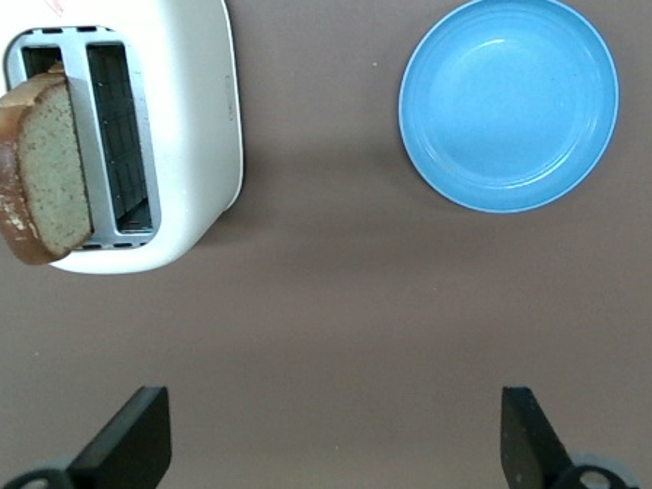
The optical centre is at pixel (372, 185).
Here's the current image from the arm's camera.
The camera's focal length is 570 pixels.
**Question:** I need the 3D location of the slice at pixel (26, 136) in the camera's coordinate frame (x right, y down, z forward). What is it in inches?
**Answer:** (-7.6, -1.1, 12.3)

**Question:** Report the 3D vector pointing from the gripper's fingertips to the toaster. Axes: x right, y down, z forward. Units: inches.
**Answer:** (-5.5, -6.5, 7.4)

